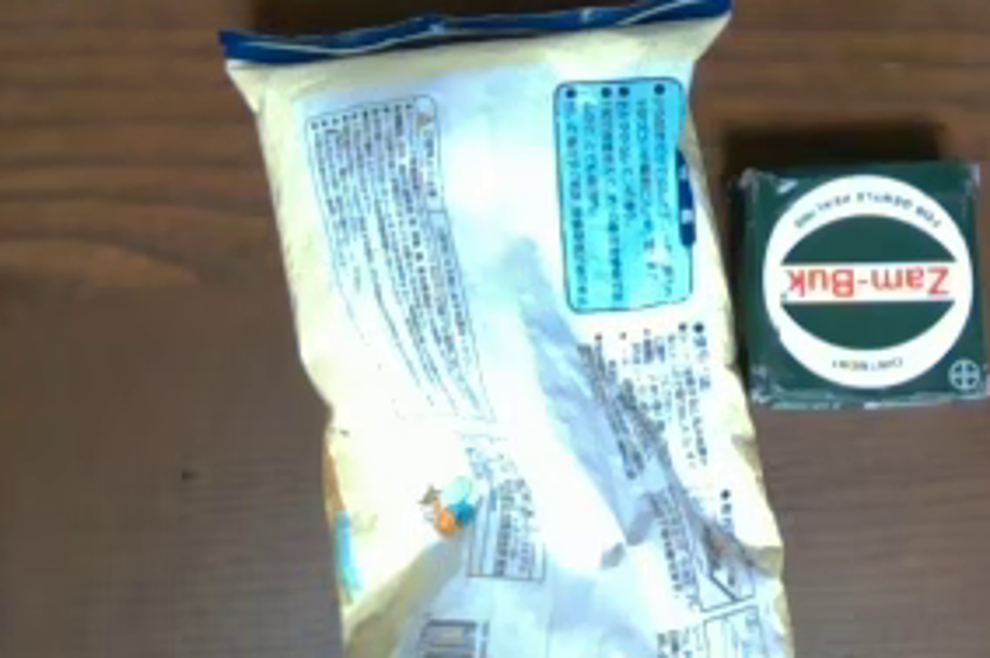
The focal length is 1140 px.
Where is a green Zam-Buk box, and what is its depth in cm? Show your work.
Position in the image: (862, 288)
Edge pixels: (857, 170), (871, 404)
Apparent span = sqrt((871 - 857)^2 + (404 - 170)^2) = 234 px
True span: about 6.1 cm
Distance = focal length * true span / apparent span = 1140 * 6.1 / 234 = 29.7 cm
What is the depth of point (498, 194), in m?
0.286
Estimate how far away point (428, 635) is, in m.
0.279
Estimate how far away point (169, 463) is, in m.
0.317
